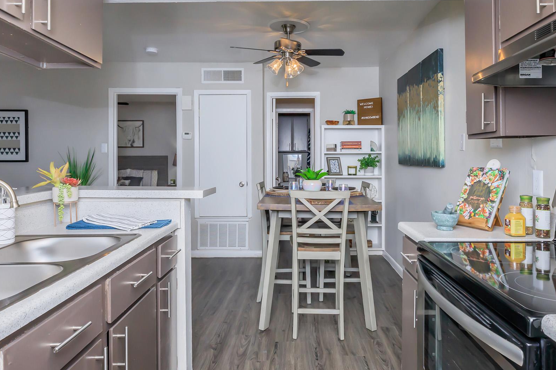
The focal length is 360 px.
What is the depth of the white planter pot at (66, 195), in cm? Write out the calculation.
Opposite edges: (51, 195), (78, 195)
True span ≈ 13.3 cm
Span in the image = 78 - 51 = 27 px
Distance from the camera = focal length * true span / span in the image = 360 * 13.3 / 27 = 177.3 cm
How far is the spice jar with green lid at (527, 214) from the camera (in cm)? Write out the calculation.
Opposite edges: (525, 194), (529, 234)
True span ≈ 17.2 cm
Span in the image = sqrt((529 - 525)^2 + (234 - 194)^2) = 40 px
Distance from the camera = focal length * true span / span in the image = 360 * 17.2 / 40 = 154.8 cm
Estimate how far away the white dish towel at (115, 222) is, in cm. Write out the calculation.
Opposite edges: (83, 216), (150, 224)
True span ≈ 32.0 cm
Span in the image = sqrt((150 - 83)^2 + (224 - 216)^2) = 67 px
Distance from the camera = focal length * true span / span in the image = 360 * 32.0 / 67 = 171.9 cm
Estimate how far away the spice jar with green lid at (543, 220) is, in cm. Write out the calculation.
Opposite edges: (543, 197), (543, 238)
True span ≈ 17.1 cm
Span in the image = 238 - 197 = 41 px
Distance from the camera = focal length * true span / span in the image = 360 * 17.1 / 41 = 150.1 cm
